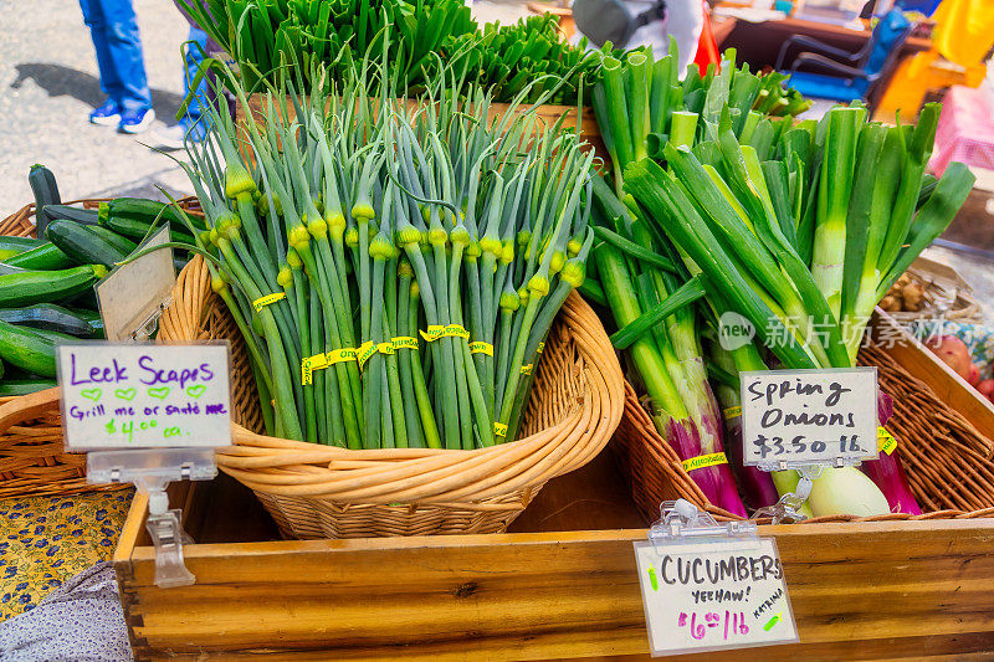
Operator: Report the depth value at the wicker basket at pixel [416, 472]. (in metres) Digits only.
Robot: 0.701
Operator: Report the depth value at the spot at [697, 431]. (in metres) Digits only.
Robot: 0.937
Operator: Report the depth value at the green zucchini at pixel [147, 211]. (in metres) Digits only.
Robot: 1.121
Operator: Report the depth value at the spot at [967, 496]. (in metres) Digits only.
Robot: 0.957
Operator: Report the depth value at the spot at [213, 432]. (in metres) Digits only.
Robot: 0.665
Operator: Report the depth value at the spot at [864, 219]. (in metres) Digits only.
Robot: 0.997
